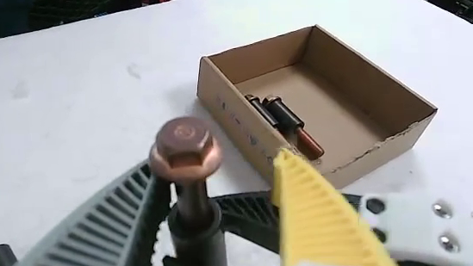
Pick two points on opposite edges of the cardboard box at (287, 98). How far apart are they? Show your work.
Actual span ≈ 17.2 cm
Endpoints: (221, 52), (381, 165)
Span in the image = √((381 − 221)² + (165 − 52)²) = 196 px
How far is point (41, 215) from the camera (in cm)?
28.7
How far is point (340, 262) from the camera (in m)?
0.079
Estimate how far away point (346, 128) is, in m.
0.376
